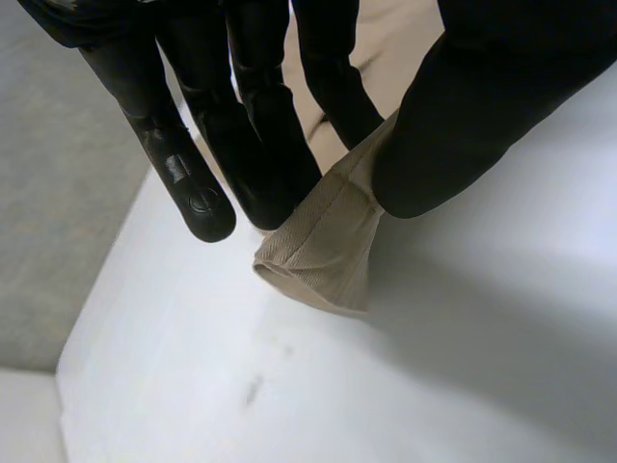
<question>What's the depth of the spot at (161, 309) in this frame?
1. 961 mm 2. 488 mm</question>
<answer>2</answer>
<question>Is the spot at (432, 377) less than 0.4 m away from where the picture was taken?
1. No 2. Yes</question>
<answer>2</answer>
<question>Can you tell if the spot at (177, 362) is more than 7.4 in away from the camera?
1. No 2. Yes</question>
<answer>2</answer>
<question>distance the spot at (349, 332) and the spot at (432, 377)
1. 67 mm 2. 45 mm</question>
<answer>1</answer>
